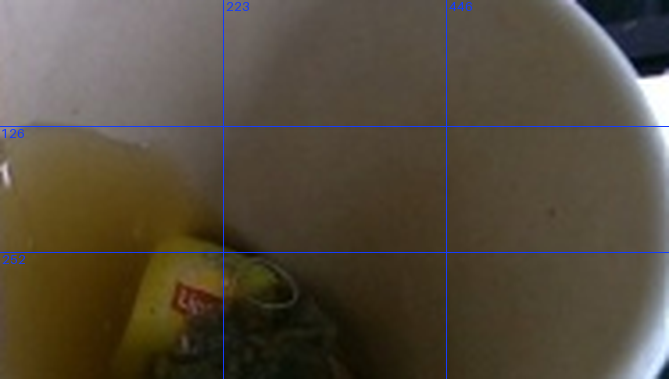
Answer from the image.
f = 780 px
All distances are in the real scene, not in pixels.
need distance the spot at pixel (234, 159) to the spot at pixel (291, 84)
Approx. 2.1 cm

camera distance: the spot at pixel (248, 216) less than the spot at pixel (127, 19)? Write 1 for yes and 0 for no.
0

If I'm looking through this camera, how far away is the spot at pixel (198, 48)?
Approx. 10.5 cm

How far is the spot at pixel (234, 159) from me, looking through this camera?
Approx. 12.9 cm

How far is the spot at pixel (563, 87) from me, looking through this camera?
Approx. 8.6 cm

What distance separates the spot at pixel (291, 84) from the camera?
Approx. 11.3 cm

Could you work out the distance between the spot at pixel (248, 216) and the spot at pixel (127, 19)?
Approx. 5.5 cm

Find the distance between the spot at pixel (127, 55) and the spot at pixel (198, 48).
Approx. 1.1 cm

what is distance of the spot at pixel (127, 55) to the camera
Approx. 9.9 cm

